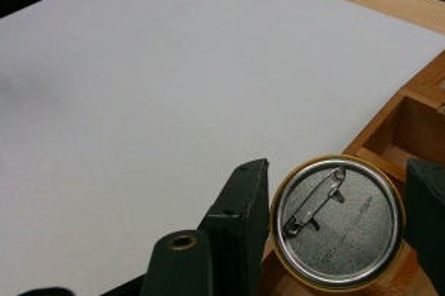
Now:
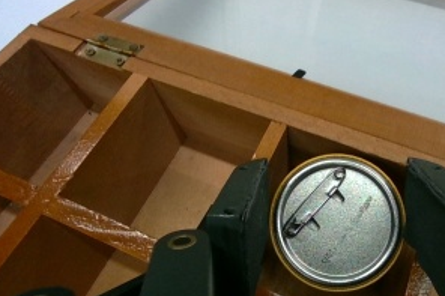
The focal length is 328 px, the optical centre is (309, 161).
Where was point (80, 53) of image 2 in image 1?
[440, 111]
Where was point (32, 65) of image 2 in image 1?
[397, 111]
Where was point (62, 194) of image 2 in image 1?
out of view
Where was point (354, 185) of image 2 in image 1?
moved
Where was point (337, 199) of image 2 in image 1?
moved
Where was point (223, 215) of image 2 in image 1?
on the gripper
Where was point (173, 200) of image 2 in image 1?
out of view
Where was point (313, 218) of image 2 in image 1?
moved
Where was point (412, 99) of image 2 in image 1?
out of view
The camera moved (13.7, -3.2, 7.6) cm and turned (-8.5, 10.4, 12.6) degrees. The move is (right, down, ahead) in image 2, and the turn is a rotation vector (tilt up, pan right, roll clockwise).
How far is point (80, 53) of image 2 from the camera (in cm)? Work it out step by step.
Same point in image 1: (440, 111)
Lens distortion: small
Corrected for the turn = (440, 111) rotated by (8.5, -10.4, -12.6) degrees = (360, 43)
Shift in x = 360 - 80 = 280 px
Pixels from centre = 360 - 309 = 51 px
Depth = (focal length · move right - pixels from centre · move ahead) / shift = (328 · 13.7 - 51 · 7.6) / 280 = (4493.6 - 387.6) / 280 = 4106 / 280 = 14.7 cm
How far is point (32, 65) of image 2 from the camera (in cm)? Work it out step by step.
Same point in image 1: (397, 111)
Lens distortion: small
Corrected for the turn = (397, 111) rotated by (8.5, -10.4, -12.6) degrees = (320, 50)
Shift in x = 320 - 32 = 288 px
Pixels from centre = 320 - 309 = 11 px
Depth = (focal length · move right - pixels from centre · move ahead) / shift = (328 · 13.7 - 11 · 7.6) / 288 = (4493.6 - 83.6) / 288 = 4410 / 288 = 15.3 cm
